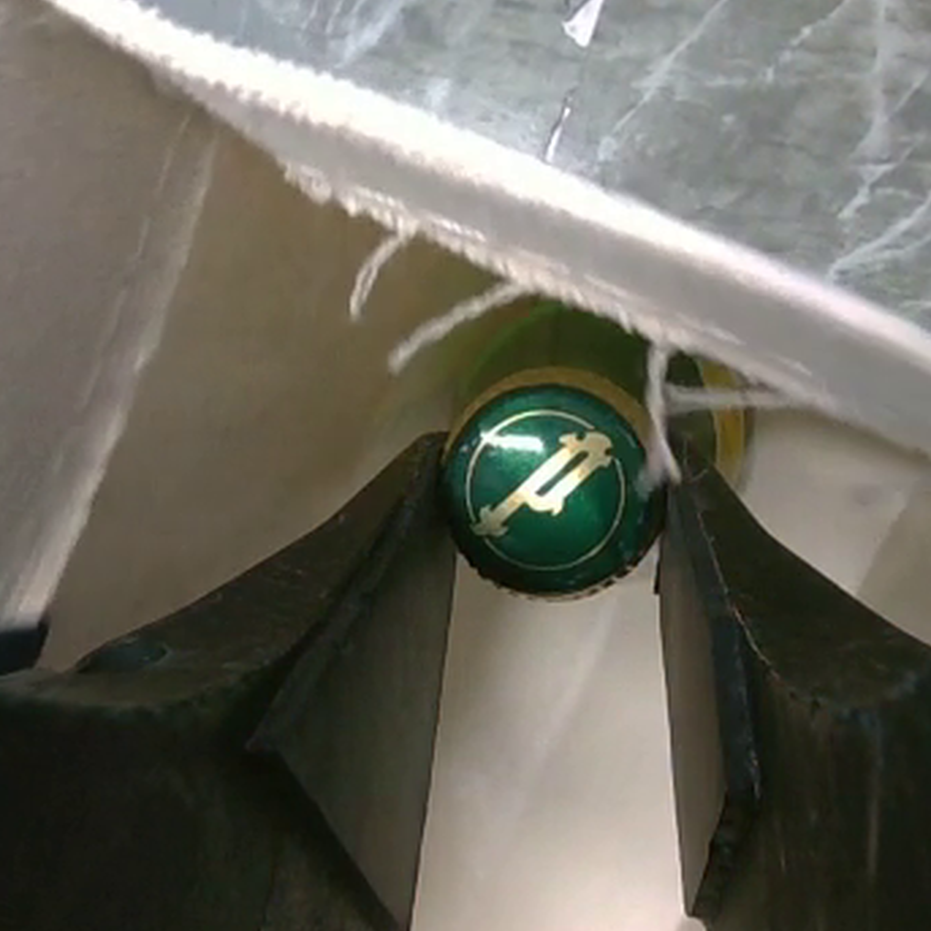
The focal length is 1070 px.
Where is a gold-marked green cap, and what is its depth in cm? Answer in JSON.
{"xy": [563, 481], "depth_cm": 12.3}
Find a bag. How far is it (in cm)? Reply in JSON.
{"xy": [147, 283], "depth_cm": 8.4}
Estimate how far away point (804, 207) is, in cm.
31.9
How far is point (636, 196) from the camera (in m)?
0.320
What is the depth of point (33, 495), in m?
0.083
